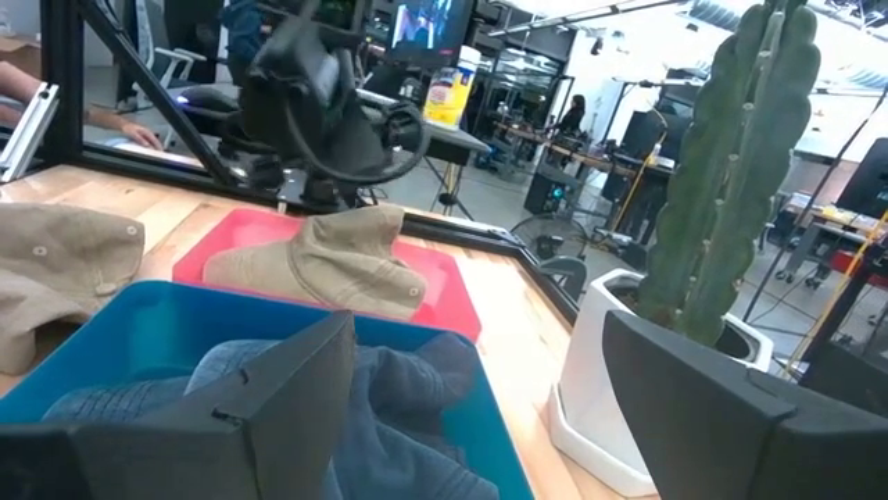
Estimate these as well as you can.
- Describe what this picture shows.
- Two dark gripper fingers are over a wooden table holding a blue bin with denim-like fabric, a pinkish-red bin, tan hats or similar cloth items, and a potted cactus, with a cluttered workspace behind.
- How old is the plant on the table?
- The photo can't show the plant's age, so I can't tell.
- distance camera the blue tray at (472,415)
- 33.0 centimeters
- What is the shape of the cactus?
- It is a tall, upright column with ridges running along its length.
